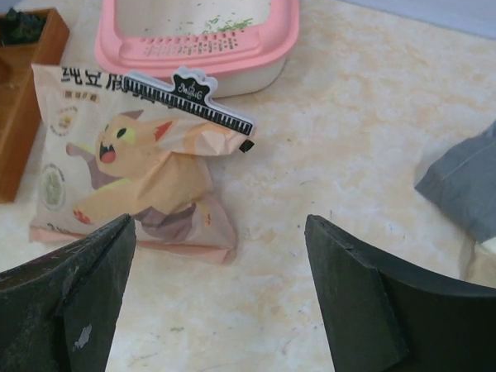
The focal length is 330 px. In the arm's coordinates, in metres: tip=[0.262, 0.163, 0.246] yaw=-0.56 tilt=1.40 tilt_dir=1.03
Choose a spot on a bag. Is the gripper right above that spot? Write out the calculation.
Bag: at (132, 174)
Where the gripper would land: (249, 301)
Gap right in the image ≈ -0.107 m
Gap up in the image ≈ 0.104 m
Image right, in the arm's axes = (cos(yaw), sin(yaw)) = (cos(-0.56), sin(-0.56)) = (0.847, -0.531)
Image up, in the arm's axes = (-sin(yaw), cos(yaw)) = (0.531, 0.847)
Move = gap right × image right + gap up × image up = -0.107 × (0.847, -0.531) + 0.104 × (0.531, 0.847) = (-0.035, 0.145) m
Target = tip + move = (0.262, 0.163) + (-0.035, 0.145) = (0.227, 0.308) m
Distance to move = √((-0.035)² + 0.145²) = 0.149 m
Lined up (within 0.02 m)? 0.149 ≥ 0.02, so no
